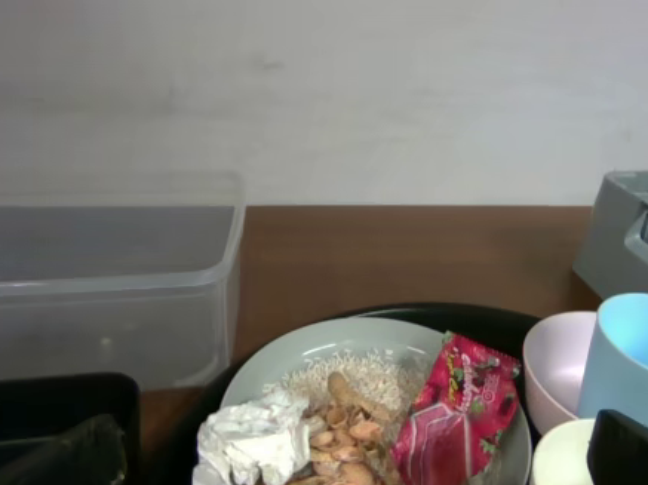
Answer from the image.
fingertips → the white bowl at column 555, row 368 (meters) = 0.28
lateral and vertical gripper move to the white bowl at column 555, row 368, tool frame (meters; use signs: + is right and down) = (0.14, 0.14)
